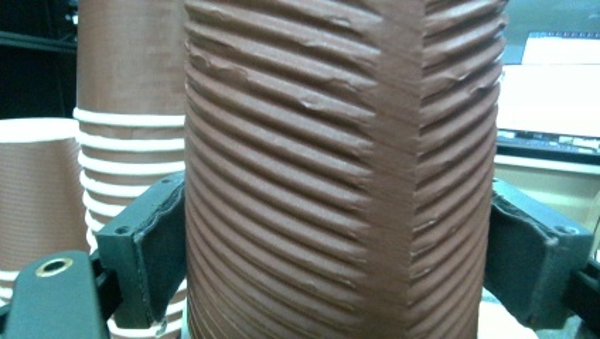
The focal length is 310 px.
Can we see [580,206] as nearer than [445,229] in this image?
No

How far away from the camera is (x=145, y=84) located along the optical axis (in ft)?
0.569

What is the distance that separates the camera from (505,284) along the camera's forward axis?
0.072 metres

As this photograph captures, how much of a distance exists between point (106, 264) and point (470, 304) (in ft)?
0.246

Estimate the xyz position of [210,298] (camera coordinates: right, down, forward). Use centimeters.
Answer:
(-1.8, 2.6, 6.2)

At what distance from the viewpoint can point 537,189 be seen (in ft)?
4.727

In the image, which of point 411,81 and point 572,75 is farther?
point 572,75

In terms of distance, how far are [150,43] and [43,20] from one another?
49.86 inches

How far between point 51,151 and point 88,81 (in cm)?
9.0

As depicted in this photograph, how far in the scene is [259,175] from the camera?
0.048 meters

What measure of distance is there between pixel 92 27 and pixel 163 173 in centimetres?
8.9

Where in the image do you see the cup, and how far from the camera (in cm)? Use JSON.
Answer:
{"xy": [340, 170], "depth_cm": 4.4}

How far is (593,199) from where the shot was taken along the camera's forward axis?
135.5 cm

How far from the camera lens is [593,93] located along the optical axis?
1512 mm

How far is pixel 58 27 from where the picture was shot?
3.594 feet

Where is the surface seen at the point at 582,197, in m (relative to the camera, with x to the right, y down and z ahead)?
(1.272, 0.126, 1.373)

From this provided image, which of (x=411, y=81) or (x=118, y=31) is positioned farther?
(x=118, y=31)

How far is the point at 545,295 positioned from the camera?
0.065 meters
